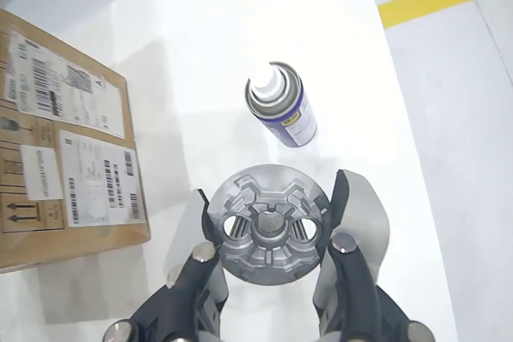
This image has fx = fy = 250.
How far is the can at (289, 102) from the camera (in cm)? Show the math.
Real span: about 4.0 cm
Opposite edges: (260, 122), (305, 92)
Span in pixels = sqrt((305 - 260)^2 + (122 - 92)^2) = 54 px
Depth = focal length * real span / span in pixels = 250 * 4.0 / 54 = 18.5 cm
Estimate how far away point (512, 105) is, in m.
0.720
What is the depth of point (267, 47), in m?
0.283
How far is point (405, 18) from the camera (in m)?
0.830
